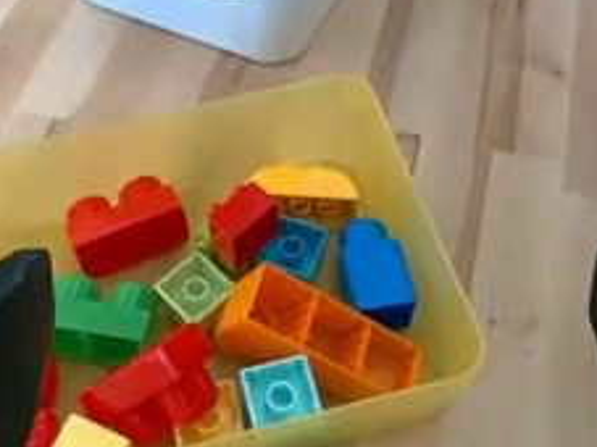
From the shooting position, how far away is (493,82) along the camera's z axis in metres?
0.566

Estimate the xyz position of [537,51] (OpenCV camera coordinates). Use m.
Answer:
(0.163, -0.119, 0.582)

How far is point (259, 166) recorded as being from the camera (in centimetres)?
52.2

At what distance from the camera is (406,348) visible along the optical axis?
437 millimetres

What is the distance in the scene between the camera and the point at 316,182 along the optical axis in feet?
1.586

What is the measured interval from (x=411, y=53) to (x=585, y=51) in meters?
0.118

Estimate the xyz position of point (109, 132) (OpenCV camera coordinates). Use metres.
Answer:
(-0.107, -0.051, 0.473)

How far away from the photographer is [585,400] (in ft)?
1.486

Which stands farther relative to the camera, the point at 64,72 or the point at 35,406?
the point at 64,72

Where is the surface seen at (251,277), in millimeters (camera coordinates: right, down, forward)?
(-24, 26, 427)

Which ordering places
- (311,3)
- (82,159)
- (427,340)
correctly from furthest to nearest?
(311,3) > (82,159) > (427,340)

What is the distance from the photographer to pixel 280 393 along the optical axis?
1.330 ft

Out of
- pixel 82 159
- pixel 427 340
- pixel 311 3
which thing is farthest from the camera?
pixel 311 3

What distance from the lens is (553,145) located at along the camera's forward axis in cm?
53.9

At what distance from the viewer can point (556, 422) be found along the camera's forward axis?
1.467ft

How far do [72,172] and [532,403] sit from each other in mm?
278

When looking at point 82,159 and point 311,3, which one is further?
point 311,3

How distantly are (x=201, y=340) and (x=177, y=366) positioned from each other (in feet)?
0.064

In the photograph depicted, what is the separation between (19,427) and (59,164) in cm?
39.6

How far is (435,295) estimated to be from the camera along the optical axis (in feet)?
1.411

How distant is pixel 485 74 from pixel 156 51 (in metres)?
0.225

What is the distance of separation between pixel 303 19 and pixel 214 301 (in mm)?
207
